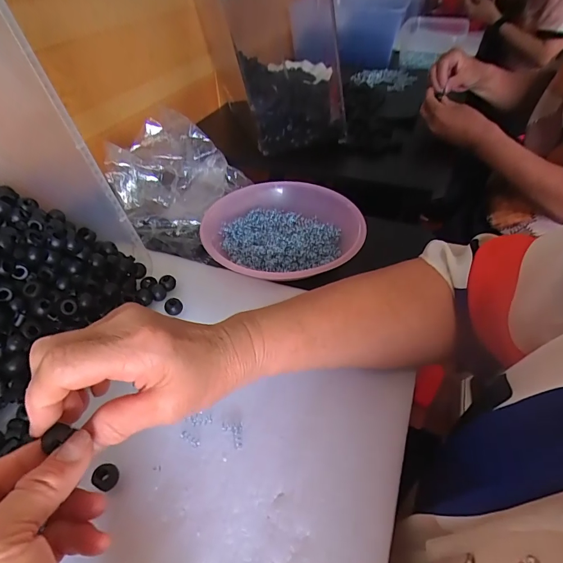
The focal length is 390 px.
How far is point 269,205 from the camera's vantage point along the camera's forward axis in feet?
1.731

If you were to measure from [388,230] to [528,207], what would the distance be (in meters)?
0.352

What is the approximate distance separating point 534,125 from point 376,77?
42.1 cm

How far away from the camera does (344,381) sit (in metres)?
0.329

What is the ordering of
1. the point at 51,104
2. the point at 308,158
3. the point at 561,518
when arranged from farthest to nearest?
the point at 308,158
the point at 51,104
the point at 561,518

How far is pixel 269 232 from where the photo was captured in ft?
1.581

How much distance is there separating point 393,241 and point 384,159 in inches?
8.30

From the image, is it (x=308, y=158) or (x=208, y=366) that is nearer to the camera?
(x=208, y=366)

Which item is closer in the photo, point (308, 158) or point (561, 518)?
point (561, 518)

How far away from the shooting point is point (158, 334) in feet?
0.690

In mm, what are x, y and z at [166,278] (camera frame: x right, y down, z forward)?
(-121, -3, 408)

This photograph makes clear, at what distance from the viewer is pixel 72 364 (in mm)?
193

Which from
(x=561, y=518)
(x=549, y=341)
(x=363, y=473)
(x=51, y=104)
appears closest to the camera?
(x=561, y=518)

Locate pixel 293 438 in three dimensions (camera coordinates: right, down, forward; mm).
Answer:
(9, 121, 298)

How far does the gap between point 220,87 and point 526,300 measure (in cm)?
79.0

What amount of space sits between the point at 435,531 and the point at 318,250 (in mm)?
290

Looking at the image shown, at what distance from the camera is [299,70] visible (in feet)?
3.438

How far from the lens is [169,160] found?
1.586 feet

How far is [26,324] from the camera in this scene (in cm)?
33.4

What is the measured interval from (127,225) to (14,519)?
27.8 cm

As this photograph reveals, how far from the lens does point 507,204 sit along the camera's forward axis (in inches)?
28.23

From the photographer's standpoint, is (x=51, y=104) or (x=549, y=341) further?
(x=51, y=104)

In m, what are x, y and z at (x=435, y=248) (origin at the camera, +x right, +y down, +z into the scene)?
(0.137, -0.029, 0.344)
